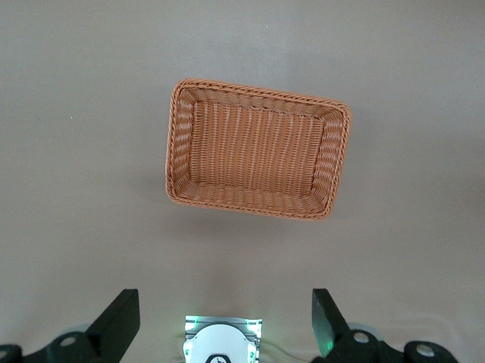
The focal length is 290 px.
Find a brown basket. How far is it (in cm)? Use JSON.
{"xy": [253, 150], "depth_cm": 62.3}
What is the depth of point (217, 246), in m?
0.68
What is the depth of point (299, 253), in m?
0.69
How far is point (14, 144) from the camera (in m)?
0.61
